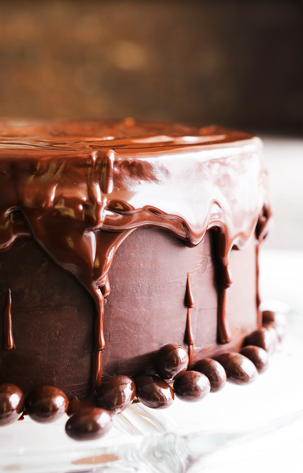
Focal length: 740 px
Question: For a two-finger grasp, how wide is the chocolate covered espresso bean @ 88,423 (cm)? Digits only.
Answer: 1.1

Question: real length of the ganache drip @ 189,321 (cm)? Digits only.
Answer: 3.6

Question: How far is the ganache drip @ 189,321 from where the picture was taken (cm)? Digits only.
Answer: 28.0

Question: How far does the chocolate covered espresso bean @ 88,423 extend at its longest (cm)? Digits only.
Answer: 1.6

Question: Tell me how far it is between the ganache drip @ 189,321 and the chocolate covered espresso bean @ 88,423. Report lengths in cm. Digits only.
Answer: 5.7

